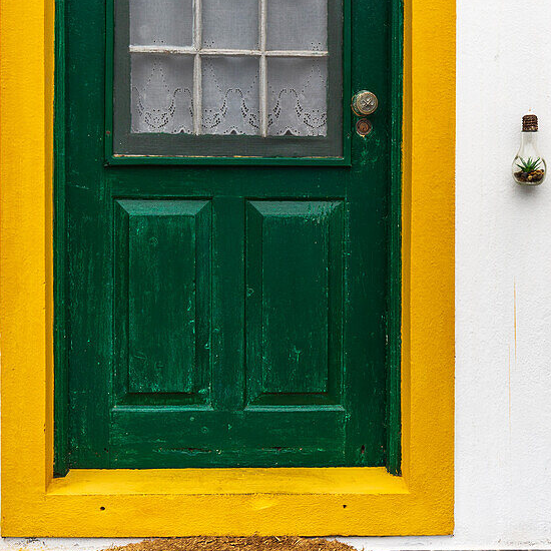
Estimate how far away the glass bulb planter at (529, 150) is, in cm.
334.8
